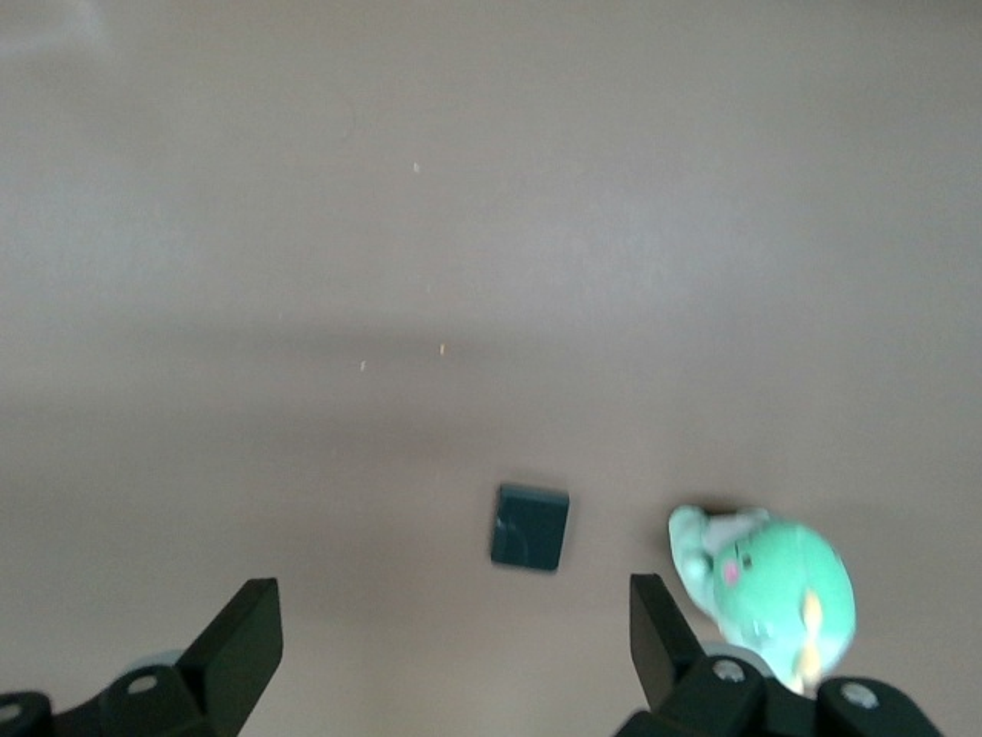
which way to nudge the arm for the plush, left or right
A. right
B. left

A

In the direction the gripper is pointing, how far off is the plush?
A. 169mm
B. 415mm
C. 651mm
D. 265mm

D

